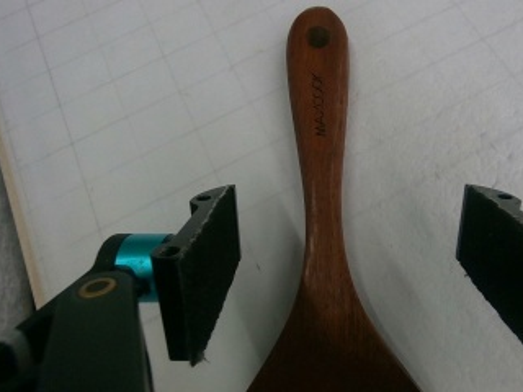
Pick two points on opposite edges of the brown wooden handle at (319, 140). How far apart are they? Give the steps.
Real size: about 1.7 cm
Opposite edges: (296, 140), (344, 140)
Size in pixels = 344 - 296 = 48 px
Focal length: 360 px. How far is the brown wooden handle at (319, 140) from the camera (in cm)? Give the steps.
Distance = focal length * real size / size in pixels = 360 * 1.7 / 48 = 12.8 cm
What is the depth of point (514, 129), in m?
0.131
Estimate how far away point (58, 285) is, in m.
0.128
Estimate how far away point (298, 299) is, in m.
0.109
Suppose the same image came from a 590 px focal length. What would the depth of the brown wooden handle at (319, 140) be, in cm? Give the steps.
Distance = focal length * real size / size in pixels = 590 * 1.7 / 48 = 20.9 cm
